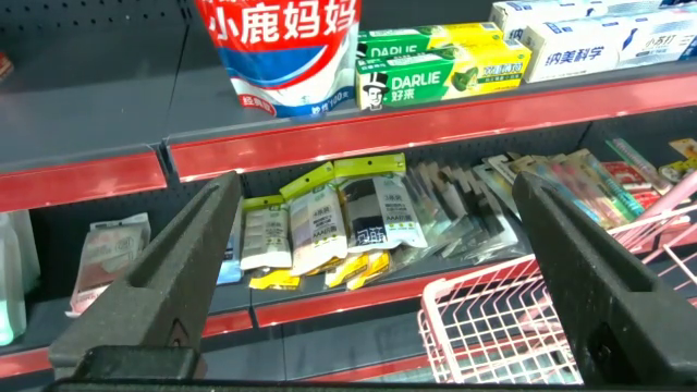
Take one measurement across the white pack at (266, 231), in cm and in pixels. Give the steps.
Real size ≈ 8.2 cm
Opposite edges: (244, 233), (287, 231)
Size in pixels = √((287 − 244)² + (233 − 231)²) = 43 px
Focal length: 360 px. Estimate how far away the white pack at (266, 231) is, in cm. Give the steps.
Distance = focal length × real size / size in pixels = 360 × 8.2 / 43 = 68.7 cm
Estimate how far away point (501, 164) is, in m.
0.810
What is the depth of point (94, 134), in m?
0.366
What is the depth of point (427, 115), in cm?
36.8
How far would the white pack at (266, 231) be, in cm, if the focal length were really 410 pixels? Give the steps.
Distance = focal length × real size / size in pixels = 410 × 8.2 / 43 = 78.2 cm
